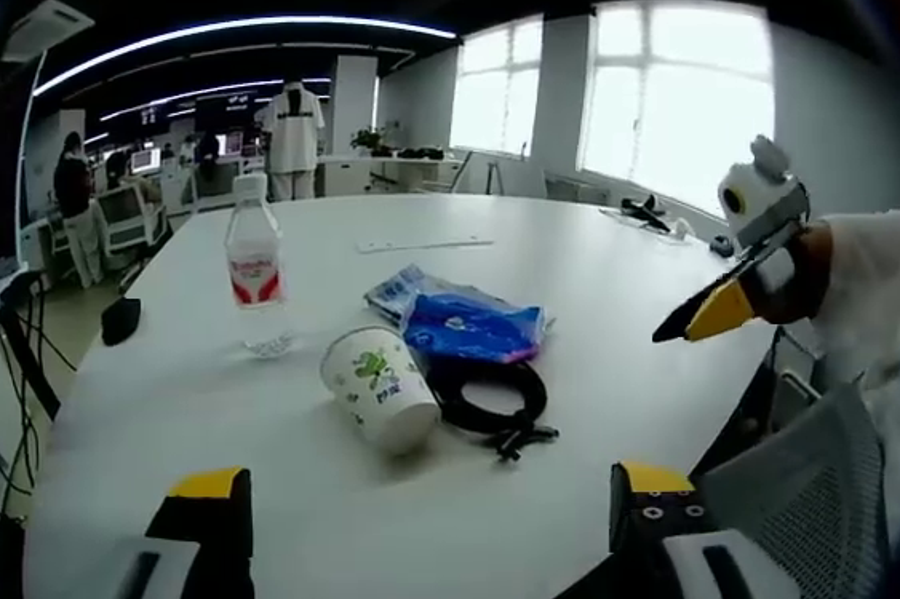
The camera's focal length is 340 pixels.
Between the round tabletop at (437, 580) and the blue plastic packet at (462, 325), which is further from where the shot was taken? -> The blue plastic packet, I'd say.
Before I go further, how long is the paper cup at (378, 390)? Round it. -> Roughly 10 centimetres at its longest.
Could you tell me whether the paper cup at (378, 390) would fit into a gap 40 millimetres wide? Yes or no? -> no
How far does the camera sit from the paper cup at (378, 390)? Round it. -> That's 21 centimetres.
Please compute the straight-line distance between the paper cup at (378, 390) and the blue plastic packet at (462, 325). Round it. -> Straight line: 15 centimetres.
